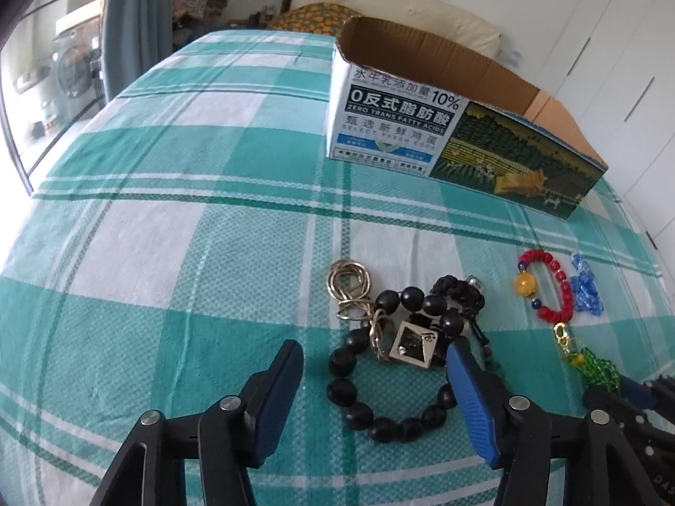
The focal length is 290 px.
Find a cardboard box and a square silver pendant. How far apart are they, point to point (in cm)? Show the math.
Cardboard box: pixel (419, 104), depth ~ 17.7 cm
Square silver pendant: pixel (414, 342), depth ~ 13.6 cm
Difference in the image plane ~ 15.0 cm
Depth difference = 17.7 - 13.6 = 4.1 cm
Straight-line distance = sqrt(difference in the image plane**2 + depth difference**2) = sqrt(15.0**2 + 4.1**2) = 15.6 cm
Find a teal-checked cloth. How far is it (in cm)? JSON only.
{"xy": [179, 245], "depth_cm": 13.8}
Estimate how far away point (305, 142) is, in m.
0.220
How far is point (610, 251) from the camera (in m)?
0.293
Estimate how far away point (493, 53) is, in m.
1.792
